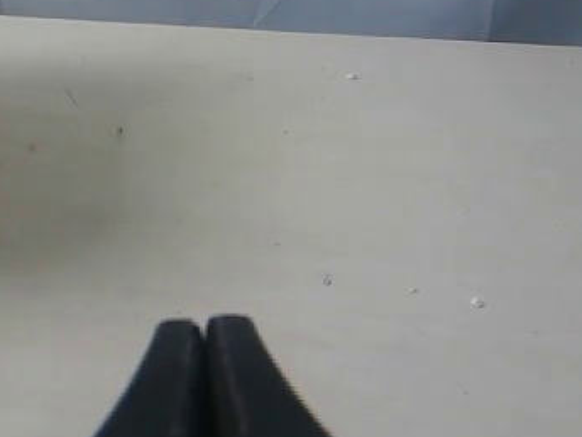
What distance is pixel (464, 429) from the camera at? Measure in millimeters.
349
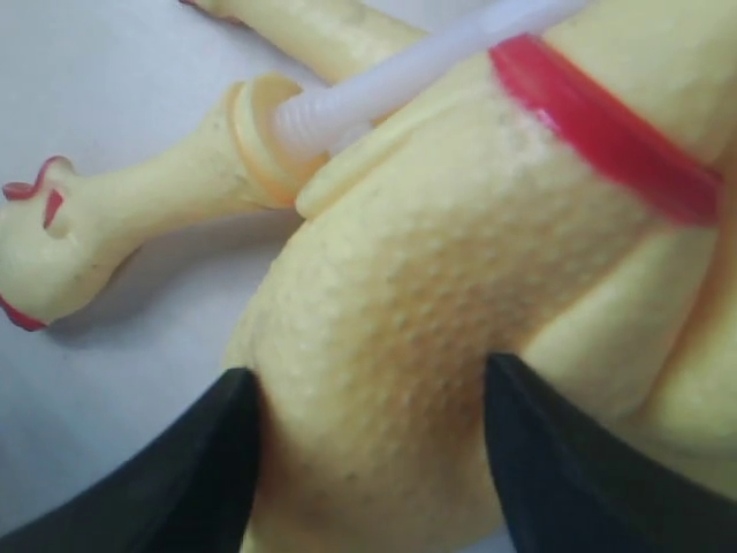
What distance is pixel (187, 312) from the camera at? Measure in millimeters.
217
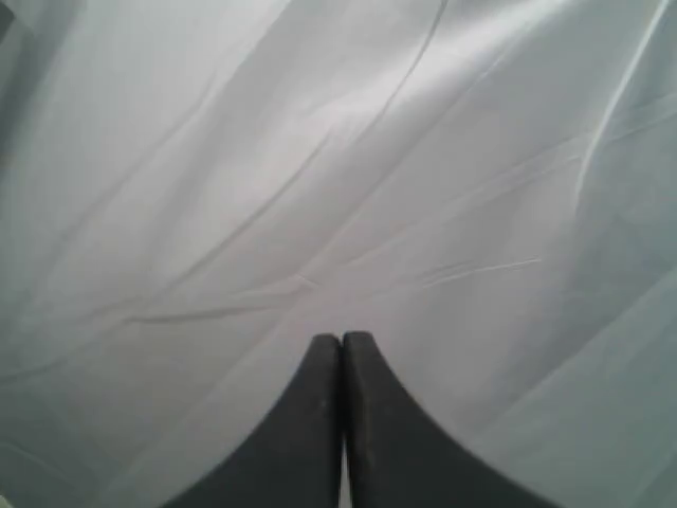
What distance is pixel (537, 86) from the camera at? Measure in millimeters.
575
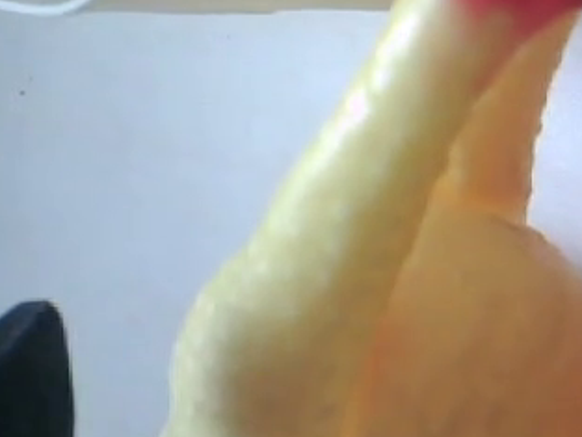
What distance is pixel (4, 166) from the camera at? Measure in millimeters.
597
